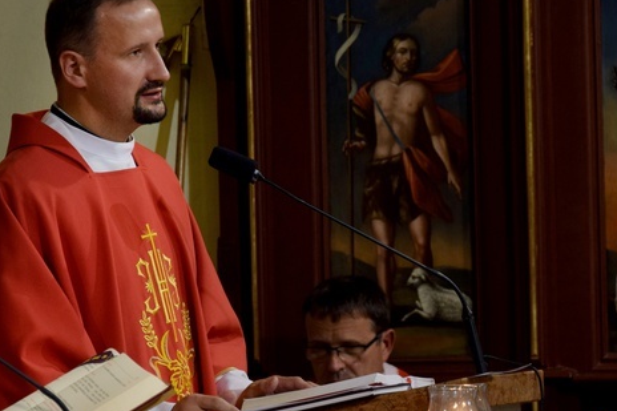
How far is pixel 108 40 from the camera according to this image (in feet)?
24.7

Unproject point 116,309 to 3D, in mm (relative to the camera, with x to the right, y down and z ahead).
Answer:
(-461, 249, 7036)

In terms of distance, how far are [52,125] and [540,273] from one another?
9.24 ft

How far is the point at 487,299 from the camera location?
10.0 m

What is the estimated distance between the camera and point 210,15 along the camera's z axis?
10.1 meters

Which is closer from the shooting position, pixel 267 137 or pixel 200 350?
pixel 200 350

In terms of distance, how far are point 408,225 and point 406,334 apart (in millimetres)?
381

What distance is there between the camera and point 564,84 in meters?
10.1

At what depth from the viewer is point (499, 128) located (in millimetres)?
10122

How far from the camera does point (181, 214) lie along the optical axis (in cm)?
797

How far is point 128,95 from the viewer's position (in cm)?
748

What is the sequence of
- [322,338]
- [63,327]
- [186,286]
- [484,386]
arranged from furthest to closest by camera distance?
[322,338], [186,286], [63,327], [484,386]

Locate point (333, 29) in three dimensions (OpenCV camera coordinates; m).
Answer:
(0.09, -0.62, 10.30)

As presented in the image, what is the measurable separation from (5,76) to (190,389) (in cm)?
283

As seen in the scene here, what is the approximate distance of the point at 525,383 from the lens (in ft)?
19.1

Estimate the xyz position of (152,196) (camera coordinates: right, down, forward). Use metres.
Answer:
(-0.42, -0.02, 7.81)

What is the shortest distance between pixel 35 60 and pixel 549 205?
185 cm

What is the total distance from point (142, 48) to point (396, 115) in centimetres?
277

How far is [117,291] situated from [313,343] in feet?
7.77

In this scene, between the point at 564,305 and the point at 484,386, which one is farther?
the point at 564,305

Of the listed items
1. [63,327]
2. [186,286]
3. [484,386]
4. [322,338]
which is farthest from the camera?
[322,338]

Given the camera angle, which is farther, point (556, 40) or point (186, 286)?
point (556, 40)

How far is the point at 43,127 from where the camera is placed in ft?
24.5
